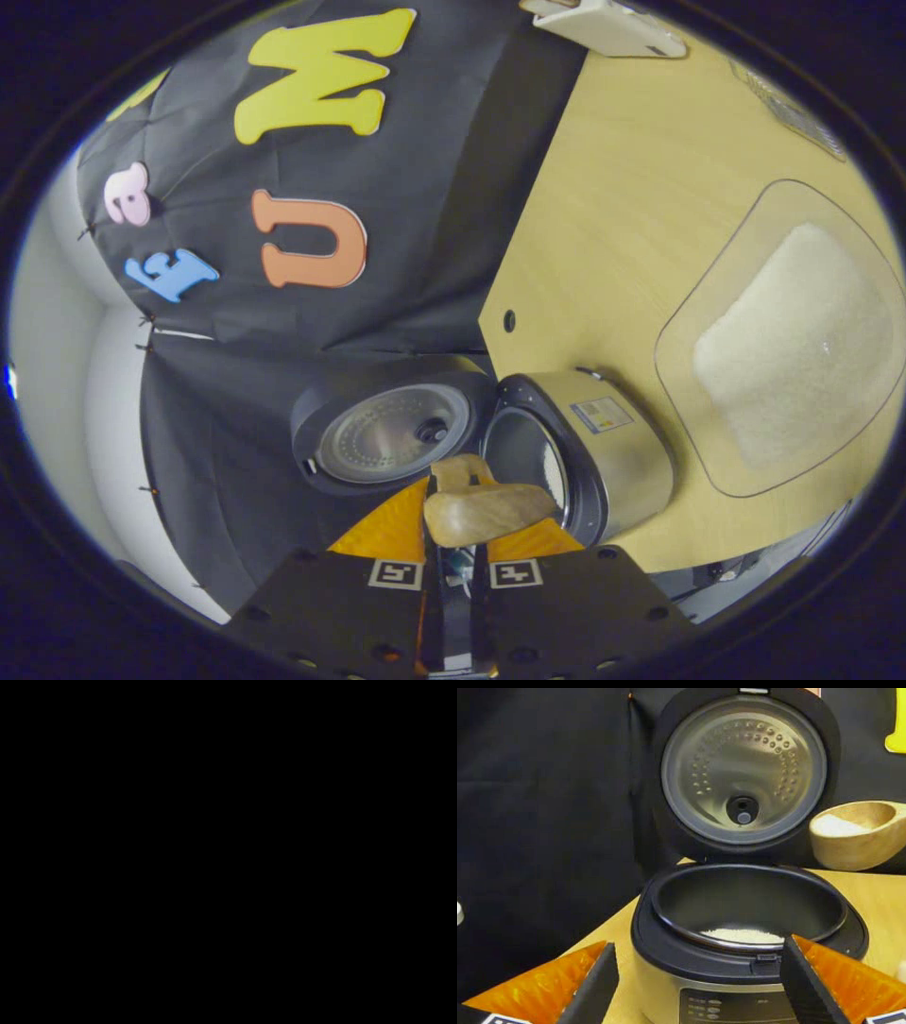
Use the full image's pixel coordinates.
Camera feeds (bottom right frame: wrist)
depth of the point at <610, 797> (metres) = 1.006
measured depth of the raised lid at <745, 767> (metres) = 0.370
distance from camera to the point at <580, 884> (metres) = 1.039
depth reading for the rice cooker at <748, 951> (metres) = 0.237
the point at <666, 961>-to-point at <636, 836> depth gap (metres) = 0.825
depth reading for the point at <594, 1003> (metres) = 0.116
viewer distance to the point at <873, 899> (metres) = 0.610
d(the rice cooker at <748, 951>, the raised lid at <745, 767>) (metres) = 0.241
